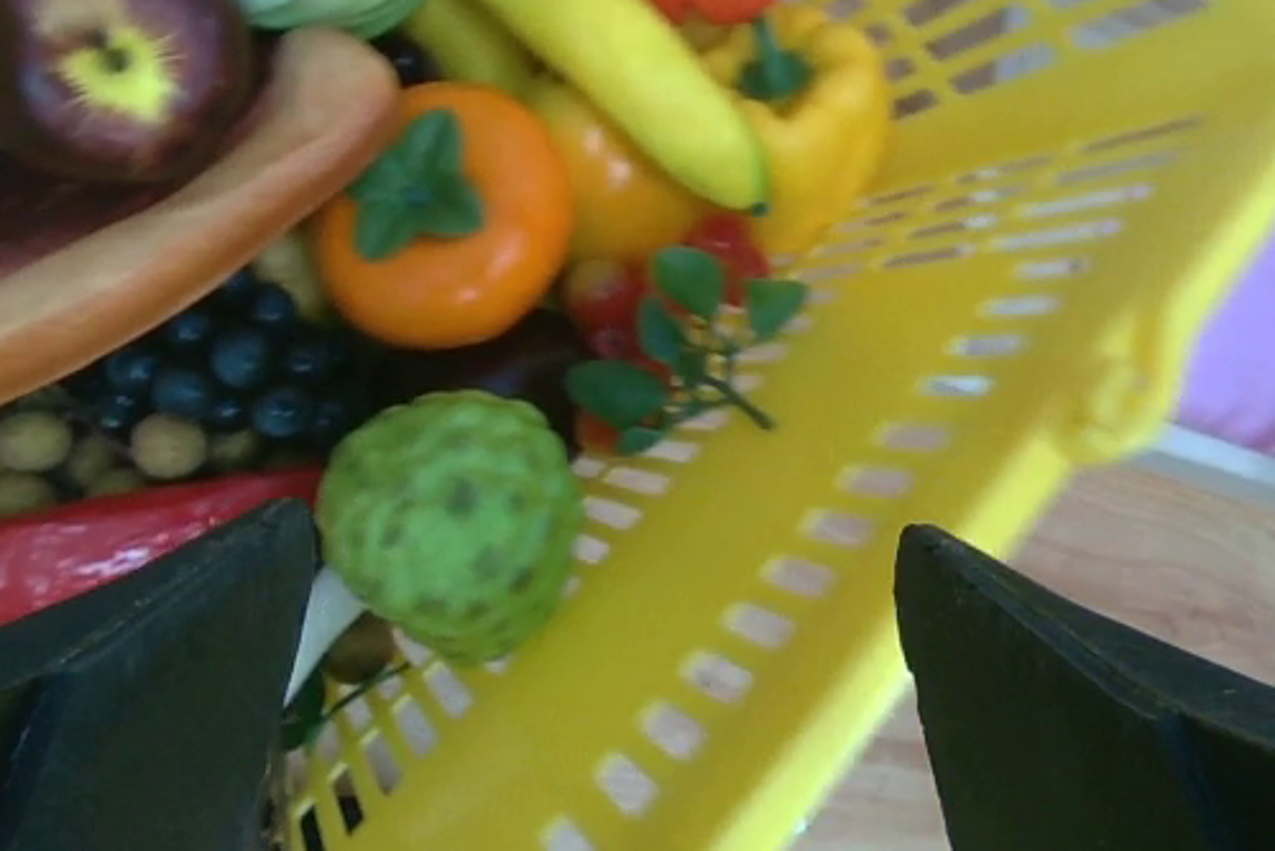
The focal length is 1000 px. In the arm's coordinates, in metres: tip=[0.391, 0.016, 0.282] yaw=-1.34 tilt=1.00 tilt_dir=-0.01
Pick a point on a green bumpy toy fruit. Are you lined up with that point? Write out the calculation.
Green bumpy toy fruit: pixel (448, 512)
Spot straight below the gripper: (438, 506)
Error right in the picture ≈ 0.003 m
Error up in the picture ≈ -0.002 m
Picture right, in the arm's axes = (cos(yaw), sin(yaw)) = (cos(-1.34), sin(-1.34)) = (0.229, -0.973)
Picture up, in the arm's axes = (-sin(yaw), cos(yaw)) = (0.973, 0.229)
Move = error right × picture right + error up × picture up = 0.003 × (0.229, -0.973) + (-0.002) × (0.973, 0.229) = (-0.001, -0.003) m
Goal = tip + move = (0.391, 0.016) + (-0.001, -0.003) = (0.390, 0.013) m
Length of the move = √((-0.001)² + (-0.003)²) = 0.003 m
Lined up (within 0.02 m)? 0.003 < 0.02, so yes
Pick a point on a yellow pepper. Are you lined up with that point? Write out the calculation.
Yellow pepper: pixel (806, 75)
Spot straight below the gripper: (438, 506)
Error right in the picture ≈ 0.128 m
Error up in the picture ≈ 0.150 m
Picture right, in the arm's axes = (cos(yaw), sin(yaw)) = (cos(-1.34), sin(-1.34)) = (0.229, -0.973)
Picture up, in the arm's axes = (-sin(yaw), cos(yaw)) = (0.973, 0.229)
Move = error right × picture right + error up × picture up = 0.128 × (0.229, -0.973) + 0.150 × (0.973, 0.229) = (0.175, -0.090) m
Goal = tip + move = (0.391, 0.016) + (0.175, -0.090) = (0.566, -0.074) m
Length of the move = √(0.175² + (-0.090)²) = 0.197 m
Lined up (within 0.02 m)? 0.197 ≥ 0.02, so no
